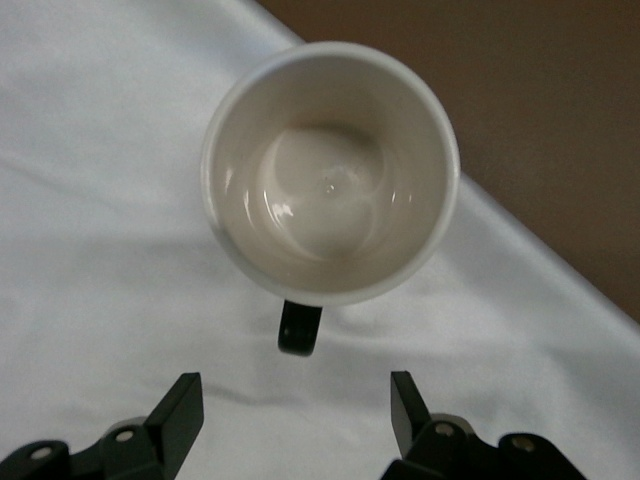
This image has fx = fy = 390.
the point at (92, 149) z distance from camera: 22.7 centimetres
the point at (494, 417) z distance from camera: 22.8 centimetres
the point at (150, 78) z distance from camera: 22.4 centimetres
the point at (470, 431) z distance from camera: 11.1 centimetres
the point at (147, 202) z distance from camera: 22.7 centimetres
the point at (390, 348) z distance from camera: 22.7 centimetres
